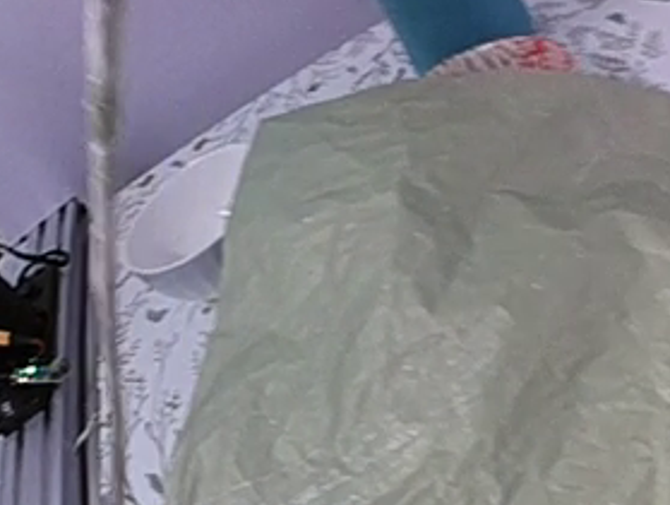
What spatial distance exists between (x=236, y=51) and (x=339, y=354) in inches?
19.22

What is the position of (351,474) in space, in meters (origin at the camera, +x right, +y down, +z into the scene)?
(0.007, 0.101, 0.366)

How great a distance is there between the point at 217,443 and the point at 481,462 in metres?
0.15

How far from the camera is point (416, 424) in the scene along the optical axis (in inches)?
14.09

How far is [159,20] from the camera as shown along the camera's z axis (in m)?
0.77

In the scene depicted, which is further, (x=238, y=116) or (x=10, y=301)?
(x=238, y=116)

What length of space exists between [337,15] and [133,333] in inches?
15.47

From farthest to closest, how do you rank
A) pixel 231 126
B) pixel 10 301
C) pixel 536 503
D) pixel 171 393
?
pixel 231 126 > pixel 10 301 > pixel 171 393 > pixel 536 503

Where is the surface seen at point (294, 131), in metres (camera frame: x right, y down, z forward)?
(-0.025, -0.073, 0.493)

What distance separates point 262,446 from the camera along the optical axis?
0.40m

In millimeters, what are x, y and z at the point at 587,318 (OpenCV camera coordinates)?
(112, 29, 352)

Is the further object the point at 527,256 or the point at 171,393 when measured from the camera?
the point at 171,393

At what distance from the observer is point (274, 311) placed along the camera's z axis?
0.44 meters

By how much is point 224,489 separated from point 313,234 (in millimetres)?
142

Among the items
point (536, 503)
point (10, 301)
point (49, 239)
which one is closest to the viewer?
point (536, 503)

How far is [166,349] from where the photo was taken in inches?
21.88

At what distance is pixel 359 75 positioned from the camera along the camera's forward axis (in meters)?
0.70

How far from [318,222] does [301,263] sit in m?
0.02

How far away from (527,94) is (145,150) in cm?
51.2

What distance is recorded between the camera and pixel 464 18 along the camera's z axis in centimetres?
54.5

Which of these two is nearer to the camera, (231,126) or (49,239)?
(231,126)

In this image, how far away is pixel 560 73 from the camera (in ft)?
1.41

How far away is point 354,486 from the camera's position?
0.36 m
